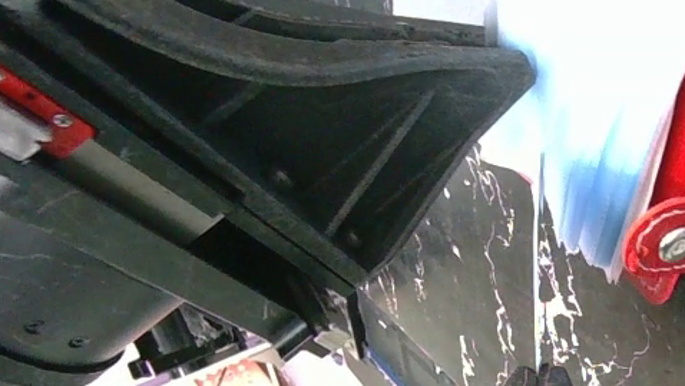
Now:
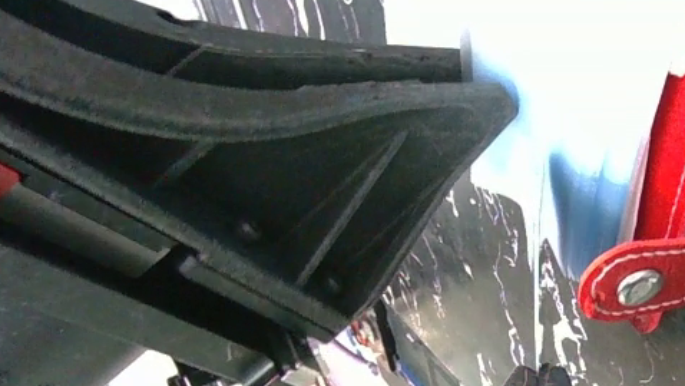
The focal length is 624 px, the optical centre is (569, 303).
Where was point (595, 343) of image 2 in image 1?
[589, 318]
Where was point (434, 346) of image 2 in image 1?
[411, 330]
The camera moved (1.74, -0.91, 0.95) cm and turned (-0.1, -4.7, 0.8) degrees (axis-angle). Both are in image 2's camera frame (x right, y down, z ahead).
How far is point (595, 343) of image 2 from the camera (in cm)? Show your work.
Same point in image 1: (589, 318)
Lens distortion: small
Without the rotation = (589, 318) rotated by (0.1, 4.7, -0.8) degrees = (641, 316)
Shift in x = 641 − 595 = 46 px
Pixels from centre = 641 − 569 = 72 px
Depth = (focal length × move right − pixels from centre × move ahead) ÷ shift = (624 × 1.74 − 72 × 0.95) ÷ 46 = (1085.76 − 68.4) ÷ 46 = 1017.36 ÷ 46 = 22.1 cm
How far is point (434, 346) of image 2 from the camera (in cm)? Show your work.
Same point in image 1: (411, 330)
Lens distortion: small
Without the rotation = (411, 330) rotated by (0.1, 4.7, -0.8) degrees = (465, 330)
Shift in x = 465 − 434 = 31 px
Pixels from centre = 465 − 569 = -104 px
Depth = (focal length × move right − pixels from centre × move ahead) ÷ shift = (624 × 1.74 − (-104) × 0.95) ÷ 31 = (1085.76 − (-98.8)) ÷ 31 = 1184.56 ÷ 31 = 38.2 cm
